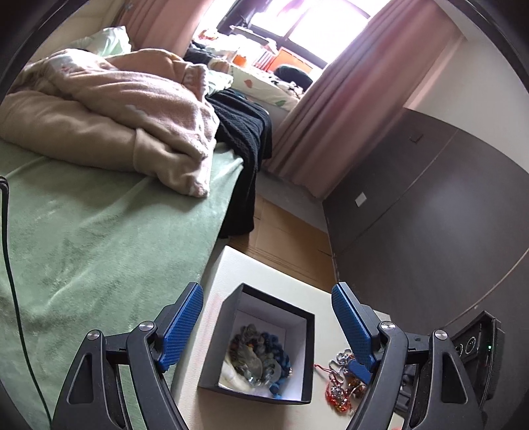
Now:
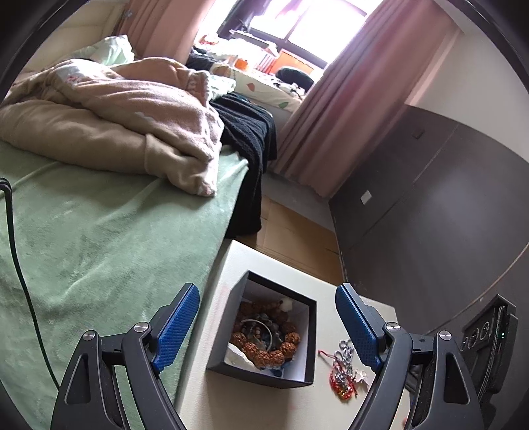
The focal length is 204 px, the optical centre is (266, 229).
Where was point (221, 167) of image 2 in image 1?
[215, 165]
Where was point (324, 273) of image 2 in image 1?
[317, 275]
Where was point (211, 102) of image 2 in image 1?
[206, 97]
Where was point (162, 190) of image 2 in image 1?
[151, 189]
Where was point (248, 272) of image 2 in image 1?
[243, 284]
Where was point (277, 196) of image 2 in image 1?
[270, 196]
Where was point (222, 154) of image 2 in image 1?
[216, 151]
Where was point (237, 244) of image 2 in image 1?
[230, 250]
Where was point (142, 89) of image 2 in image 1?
[135, 80]
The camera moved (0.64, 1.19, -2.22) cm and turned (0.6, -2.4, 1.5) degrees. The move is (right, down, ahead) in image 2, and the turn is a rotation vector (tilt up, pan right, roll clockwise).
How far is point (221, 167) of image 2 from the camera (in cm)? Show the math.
Same point in image 1: (215, 165)
Lens distortion: small
Corrected for the turn = (215, 165) rotated by (-0.6, 2.4, -1.5) degrees = (223, 169)
Shift in x = 223 - 221 = 2 px, too small to triangulate
Estimated depth ~ 49.0 cm
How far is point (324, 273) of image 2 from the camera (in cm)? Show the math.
Same point in image 1: (317, 275)
Lens distortion: small
Corrected for the turn = (317, 275) rotated by (-0.6, 2.4, -1.5) degrees = (328, 276)
Shift in x = 328 - 324 = 4 px, too small to triangulate
Estimated depth ~ 110.9 cm
